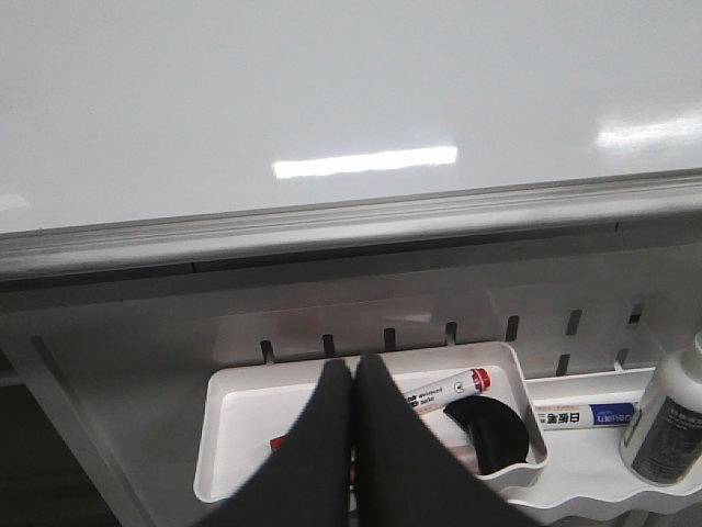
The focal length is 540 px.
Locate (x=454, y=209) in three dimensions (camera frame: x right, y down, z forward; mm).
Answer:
(46, -20, 249)

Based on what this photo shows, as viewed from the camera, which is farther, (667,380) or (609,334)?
(609,334)

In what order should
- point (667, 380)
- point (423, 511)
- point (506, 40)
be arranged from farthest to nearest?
point (667, 380), point (506, 40), point (423, 511)

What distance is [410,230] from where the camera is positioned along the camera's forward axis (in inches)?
9.75

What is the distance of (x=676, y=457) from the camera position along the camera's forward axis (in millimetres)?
327

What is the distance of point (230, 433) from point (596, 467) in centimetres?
24.4

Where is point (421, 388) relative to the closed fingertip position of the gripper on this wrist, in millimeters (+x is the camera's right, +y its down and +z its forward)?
(43, 58, 239)

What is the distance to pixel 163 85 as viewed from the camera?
0.783ft

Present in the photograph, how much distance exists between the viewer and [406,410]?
90mm

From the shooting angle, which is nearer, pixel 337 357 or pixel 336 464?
pixel 336 464

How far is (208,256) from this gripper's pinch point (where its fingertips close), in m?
0.150

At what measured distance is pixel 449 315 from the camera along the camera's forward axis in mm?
347

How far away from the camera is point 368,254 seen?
26.0cm

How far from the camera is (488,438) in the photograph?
327 millimetres

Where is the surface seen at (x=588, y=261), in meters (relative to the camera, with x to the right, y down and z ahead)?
(0.138, 0.006, 0.321)

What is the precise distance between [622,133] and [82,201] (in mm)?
247

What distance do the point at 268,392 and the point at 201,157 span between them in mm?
180

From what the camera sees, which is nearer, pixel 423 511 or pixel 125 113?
pixel 423 511

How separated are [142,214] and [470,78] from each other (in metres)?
0.161

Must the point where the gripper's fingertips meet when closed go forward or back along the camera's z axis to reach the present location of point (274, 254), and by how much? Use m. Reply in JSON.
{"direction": "forward", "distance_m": 0.132}

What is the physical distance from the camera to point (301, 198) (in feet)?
0.811

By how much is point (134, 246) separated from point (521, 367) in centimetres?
27.3

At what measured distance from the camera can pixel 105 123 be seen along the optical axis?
0.789ft

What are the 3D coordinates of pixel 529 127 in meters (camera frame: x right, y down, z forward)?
(0.079, -0.056, 0.244)

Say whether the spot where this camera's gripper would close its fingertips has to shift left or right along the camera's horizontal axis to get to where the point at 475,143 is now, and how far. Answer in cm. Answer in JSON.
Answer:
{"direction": "right", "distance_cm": 5.4}

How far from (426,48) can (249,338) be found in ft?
0.670

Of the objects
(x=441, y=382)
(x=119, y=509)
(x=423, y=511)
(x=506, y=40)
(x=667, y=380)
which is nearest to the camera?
(x=423, y=511)
